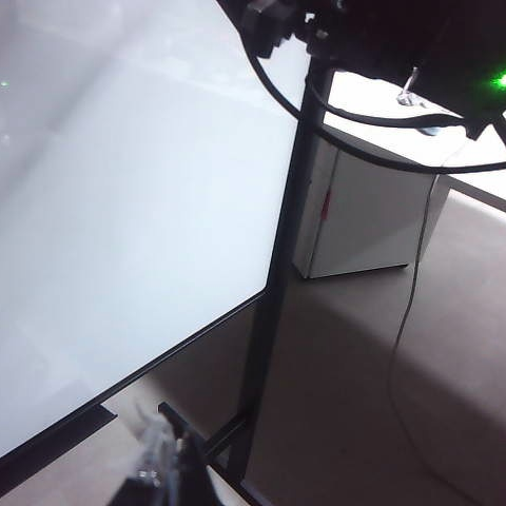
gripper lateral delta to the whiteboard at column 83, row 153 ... left 11cm
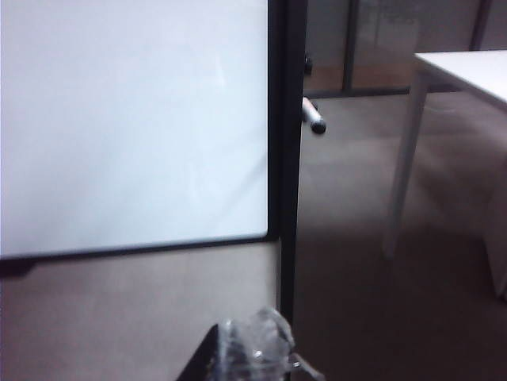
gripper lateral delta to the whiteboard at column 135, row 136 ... left 14cm
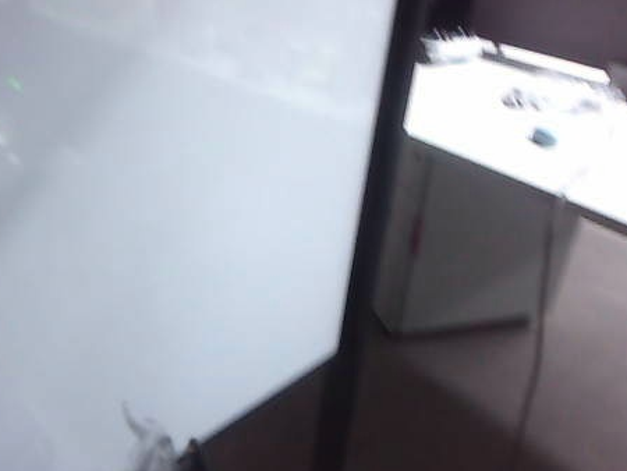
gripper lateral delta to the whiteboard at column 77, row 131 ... left 10cm
